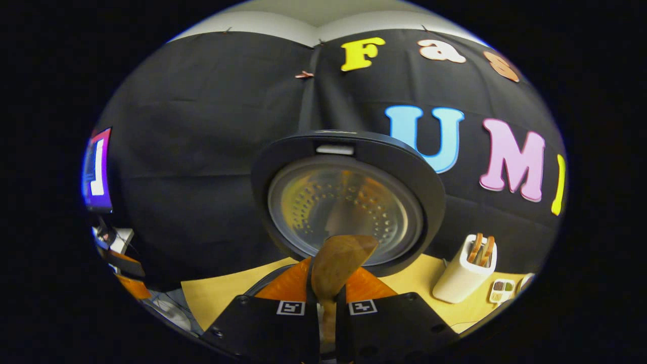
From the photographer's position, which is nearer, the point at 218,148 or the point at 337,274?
the point at 337,274

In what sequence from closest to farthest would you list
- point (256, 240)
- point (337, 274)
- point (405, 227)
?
point (337, 274)
point (405, 227)
point (256, 240)

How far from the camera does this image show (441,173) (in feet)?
1.97

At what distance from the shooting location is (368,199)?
18.1 centimetres

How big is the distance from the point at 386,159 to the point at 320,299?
13.3 centimetres

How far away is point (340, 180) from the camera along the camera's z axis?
0.17 m

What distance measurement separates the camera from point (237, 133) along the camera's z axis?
2.645 ft

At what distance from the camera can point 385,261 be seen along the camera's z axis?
23.0cm

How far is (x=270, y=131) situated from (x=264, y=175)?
35.86 inches

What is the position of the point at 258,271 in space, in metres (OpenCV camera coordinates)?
(-0.227, 0.332, 0.450)

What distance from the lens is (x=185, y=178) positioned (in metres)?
0.62

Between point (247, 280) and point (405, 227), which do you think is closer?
point (405, 227)

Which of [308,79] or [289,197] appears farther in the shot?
[308,79]

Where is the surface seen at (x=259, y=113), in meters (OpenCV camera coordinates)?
(-0.409, -0.515, 0.866)

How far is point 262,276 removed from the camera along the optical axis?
0.43 metres

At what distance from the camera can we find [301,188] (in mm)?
202

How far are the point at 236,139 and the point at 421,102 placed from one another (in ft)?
3.30

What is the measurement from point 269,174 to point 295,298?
15.4cm

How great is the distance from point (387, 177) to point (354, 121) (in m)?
0.75

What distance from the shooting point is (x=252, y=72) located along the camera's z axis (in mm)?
723

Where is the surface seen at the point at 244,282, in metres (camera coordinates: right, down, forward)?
(-0.255, 0.354, 0.384)

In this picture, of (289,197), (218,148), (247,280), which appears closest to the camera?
(289,197)

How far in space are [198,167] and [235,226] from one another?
0.47m
